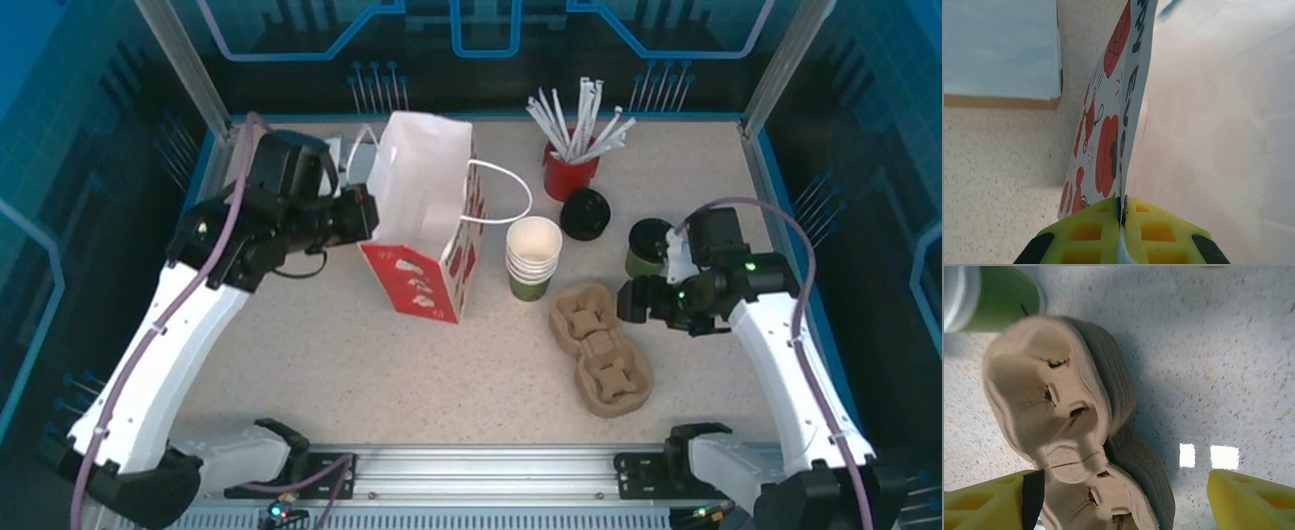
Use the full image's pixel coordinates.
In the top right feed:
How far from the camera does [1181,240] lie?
0.059 m

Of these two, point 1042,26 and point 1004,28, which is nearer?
point 1004,28

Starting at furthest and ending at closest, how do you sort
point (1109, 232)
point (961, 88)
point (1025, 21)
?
1. point (1025, 21)
2. point (961, 88)
3. point (1109, 232)

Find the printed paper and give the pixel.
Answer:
(1108,143)

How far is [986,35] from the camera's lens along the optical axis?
1.120 feet

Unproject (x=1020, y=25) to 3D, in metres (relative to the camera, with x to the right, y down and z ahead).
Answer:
(-0.171, -0.184, 0.367)

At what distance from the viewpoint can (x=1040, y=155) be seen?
386mm

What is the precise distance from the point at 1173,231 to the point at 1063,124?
376mm

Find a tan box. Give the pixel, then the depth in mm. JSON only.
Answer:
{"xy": [999, 50], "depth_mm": 343}

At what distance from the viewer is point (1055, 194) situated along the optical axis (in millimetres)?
380

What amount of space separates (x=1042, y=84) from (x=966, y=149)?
0.535 feet

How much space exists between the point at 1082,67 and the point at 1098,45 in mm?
72

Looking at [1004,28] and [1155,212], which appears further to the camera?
[1004,28]

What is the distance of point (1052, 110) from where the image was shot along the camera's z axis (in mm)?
413

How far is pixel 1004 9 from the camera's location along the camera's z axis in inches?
14.28

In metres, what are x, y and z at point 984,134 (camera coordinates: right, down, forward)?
(-0.229, 0.005, 0.360)

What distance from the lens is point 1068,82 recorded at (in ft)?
1.442

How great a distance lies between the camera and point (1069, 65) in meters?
0.451

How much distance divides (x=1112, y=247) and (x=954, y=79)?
364mm
